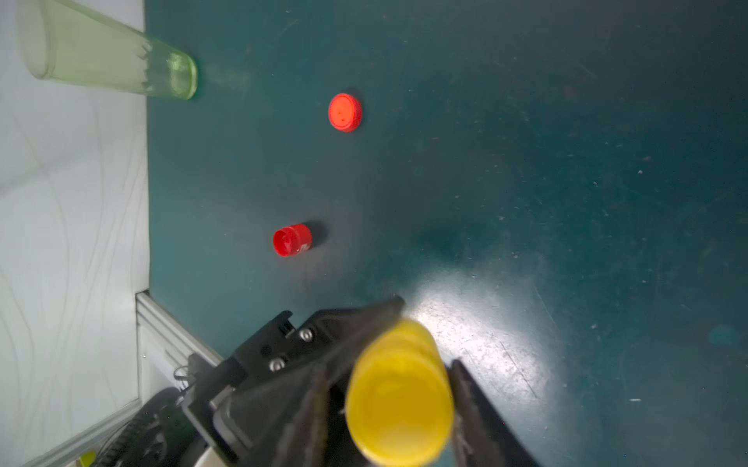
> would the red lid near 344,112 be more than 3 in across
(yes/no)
No
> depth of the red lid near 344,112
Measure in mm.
Around 267 mm
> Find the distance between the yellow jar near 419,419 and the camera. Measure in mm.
Around 76 mm
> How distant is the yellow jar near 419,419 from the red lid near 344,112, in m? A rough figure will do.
Around 0.25 m
